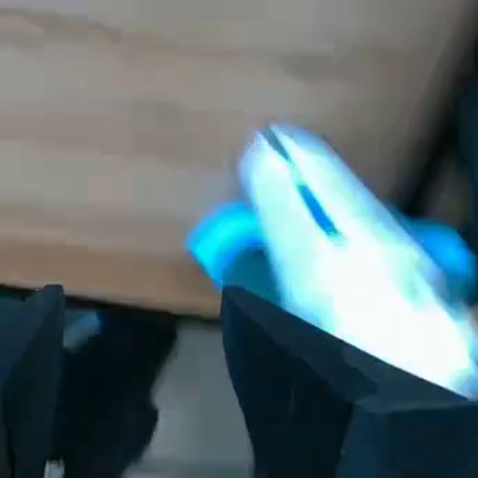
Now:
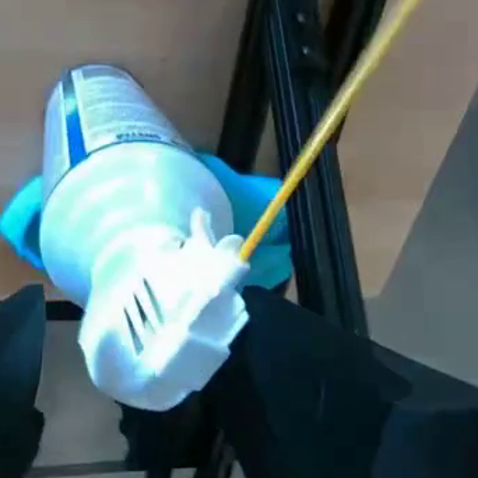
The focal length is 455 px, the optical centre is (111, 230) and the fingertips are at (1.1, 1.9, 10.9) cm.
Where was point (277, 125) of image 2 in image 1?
[468, 193]
